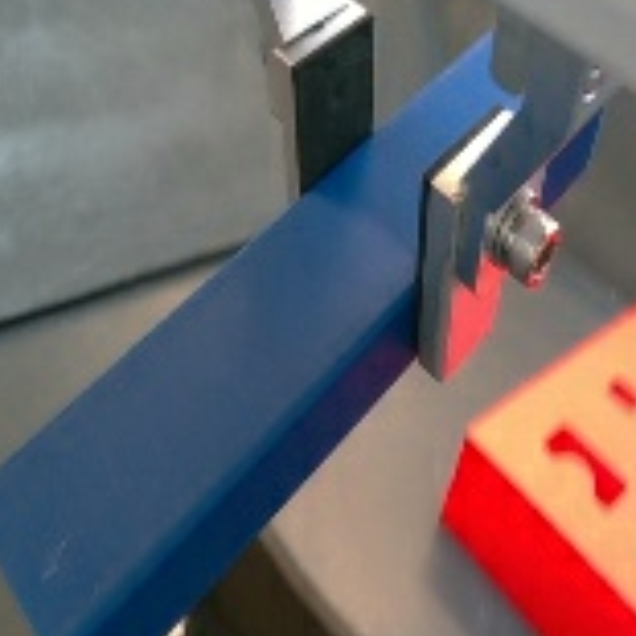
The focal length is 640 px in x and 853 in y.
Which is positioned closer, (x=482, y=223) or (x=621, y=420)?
(x=482, y=223)

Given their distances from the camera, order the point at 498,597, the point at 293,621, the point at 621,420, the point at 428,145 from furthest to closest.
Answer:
the point at 621,420
the point at 498,597
the point at 293,621
the point at 428,145

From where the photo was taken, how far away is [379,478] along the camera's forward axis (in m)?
0.36

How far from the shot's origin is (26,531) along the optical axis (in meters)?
0.10

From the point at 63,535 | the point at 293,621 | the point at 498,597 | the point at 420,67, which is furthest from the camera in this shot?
the point at 420,67

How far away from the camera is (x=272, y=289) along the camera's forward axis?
0.420 ft

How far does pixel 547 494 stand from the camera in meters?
0.30

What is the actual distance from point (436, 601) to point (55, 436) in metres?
0.24

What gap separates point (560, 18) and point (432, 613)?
0.898 ft

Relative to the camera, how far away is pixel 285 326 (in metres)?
0.12

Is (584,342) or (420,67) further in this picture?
(420,67)

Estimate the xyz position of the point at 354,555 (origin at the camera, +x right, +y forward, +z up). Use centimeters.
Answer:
(1.9, 31.9, -9.1)

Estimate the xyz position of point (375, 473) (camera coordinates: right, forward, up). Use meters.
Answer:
(0.033, 0.359, -0.067)

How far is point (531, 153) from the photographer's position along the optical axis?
0.355ft

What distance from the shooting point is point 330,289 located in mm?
126

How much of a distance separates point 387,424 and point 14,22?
290mm

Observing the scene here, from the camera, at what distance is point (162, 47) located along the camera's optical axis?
46.6 cm

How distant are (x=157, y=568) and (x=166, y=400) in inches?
0.95

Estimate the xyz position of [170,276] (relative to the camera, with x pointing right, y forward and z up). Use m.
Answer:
(-0.099, 0.444, 0.020)

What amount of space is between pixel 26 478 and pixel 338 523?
0.24 m

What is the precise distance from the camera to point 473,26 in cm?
62.9

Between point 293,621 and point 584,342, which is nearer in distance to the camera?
point 293,621

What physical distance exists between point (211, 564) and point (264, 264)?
0.152ft
